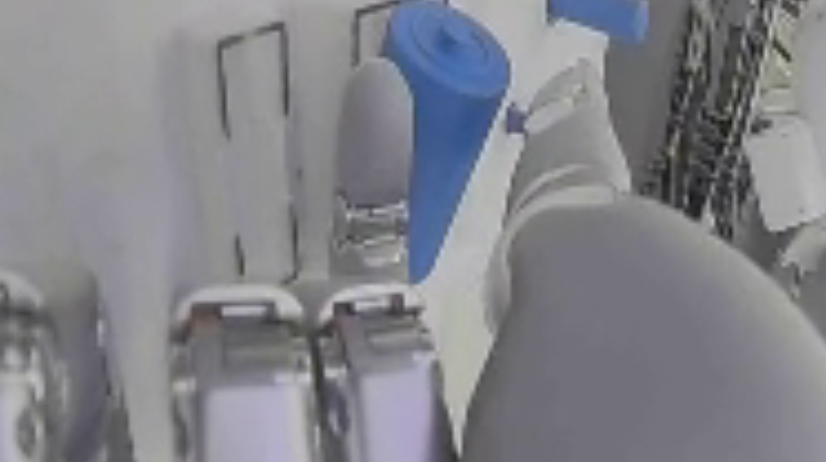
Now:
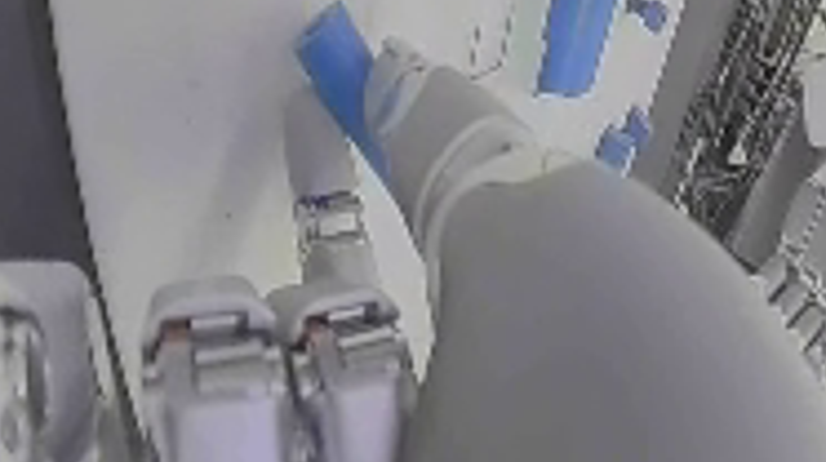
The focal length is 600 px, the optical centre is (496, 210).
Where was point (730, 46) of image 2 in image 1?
[676, 112]
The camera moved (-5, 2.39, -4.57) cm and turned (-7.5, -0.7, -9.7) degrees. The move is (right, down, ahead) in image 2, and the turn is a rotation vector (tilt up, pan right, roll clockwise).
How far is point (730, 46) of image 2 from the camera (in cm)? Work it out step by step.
Match in image 1: (676, 112)
Lens distortion: too large to triangulate
Estimated depth ≈ 65.4 cm
